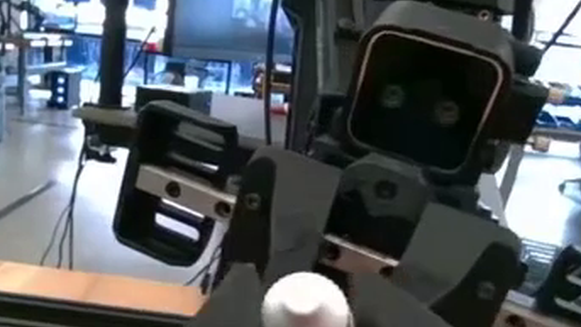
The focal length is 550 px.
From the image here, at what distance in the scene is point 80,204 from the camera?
127.10 inches

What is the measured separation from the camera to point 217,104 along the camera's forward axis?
3.395 ft

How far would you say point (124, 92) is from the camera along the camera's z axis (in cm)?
105.6

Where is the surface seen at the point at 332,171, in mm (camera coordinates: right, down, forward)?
(13, 3, 168)

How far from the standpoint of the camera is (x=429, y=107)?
0.189 metres

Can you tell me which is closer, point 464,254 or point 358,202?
point 464,254

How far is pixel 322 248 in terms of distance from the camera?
0.178 meters

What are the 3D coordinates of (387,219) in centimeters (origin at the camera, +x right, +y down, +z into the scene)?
(3.2, 1.9, 18.3)

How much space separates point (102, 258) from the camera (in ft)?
8.347

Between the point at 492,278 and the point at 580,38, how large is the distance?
5.239 m

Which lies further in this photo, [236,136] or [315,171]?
[236,136]

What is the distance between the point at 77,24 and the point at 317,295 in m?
5.524

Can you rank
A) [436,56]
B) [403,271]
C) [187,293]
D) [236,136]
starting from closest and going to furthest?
[403,271] < [436,56] < [236,136] < [187,293]

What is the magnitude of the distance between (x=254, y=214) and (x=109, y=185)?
3722mm

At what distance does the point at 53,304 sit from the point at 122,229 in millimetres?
388

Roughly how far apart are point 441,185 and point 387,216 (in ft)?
0.077

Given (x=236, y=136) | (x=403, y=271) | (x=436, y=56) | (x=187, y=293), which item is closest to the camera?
(x=403, y=271)

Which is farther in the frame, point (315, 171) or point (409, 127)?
point (409, 127)

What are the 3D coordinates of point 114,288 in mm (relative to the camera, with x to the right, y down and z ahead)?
(-204, 145, 615)

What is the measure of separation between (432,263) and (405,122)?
0.193 ft

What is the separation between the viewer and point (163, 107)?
0.658 ft

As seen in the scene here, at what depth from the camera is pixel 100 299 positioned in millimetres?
589

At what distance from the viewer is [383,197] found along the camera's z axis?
0.607ft
